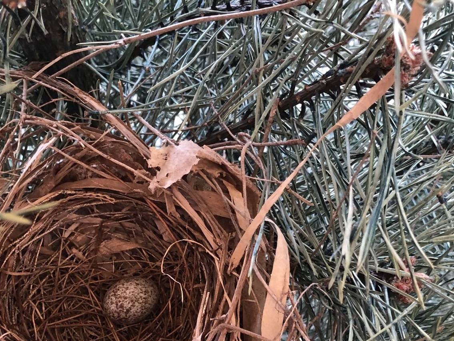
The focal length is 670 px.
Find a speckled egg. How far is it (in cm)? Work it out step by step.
Pixel: (130, 300)
Opposite edges: (106, 314), (155, 285)
Size in the image = sqrt((155 - 106)**2 + (314 - 285)**2) = 57 px
Real size ~ 2.8 cm
Distance from the camera = focal length * real size / size in the image = 670 * 2.8 / 57 = 32.9 cm
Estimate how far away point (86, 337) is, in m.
0.34
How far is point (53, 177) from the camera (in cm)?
26.7
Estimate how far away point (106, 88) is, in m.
0.24
